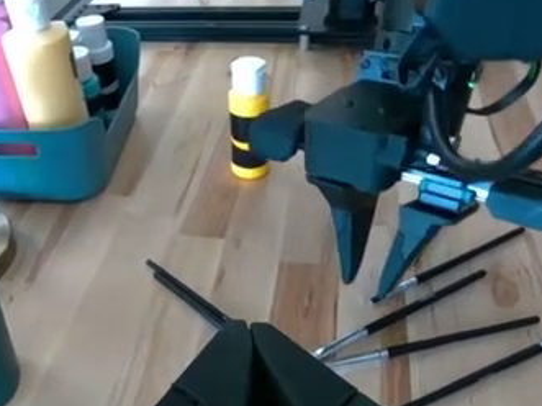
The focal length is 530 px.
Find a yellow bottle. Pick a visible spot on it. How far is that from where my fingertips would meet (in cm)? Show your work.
Where the fingertips would meet: pixel (252, 355), depth ≈ 11.0 cm
Yellow bottle: pixel (38, 45), depth ≈ 38.1 cm
Forward = object depth − fingertip depth = 38.1 − 11.0 = 27.1 cm
Right of the fingertips ≈ -12.9 cm
Down from the fingertips ≈ -17.6 cm
Total distance = √(forward² + right² + down²) = √(27.1² + (-12.9)² + (-17.6)²) = 34.8 cm
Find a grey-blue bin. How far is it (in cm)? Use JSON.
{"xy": [59, 175], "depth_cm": 43.8}
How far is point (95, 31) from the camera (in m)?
0.501
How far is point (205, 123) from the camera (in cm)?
54.5
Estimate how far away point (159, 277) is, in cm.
38.6
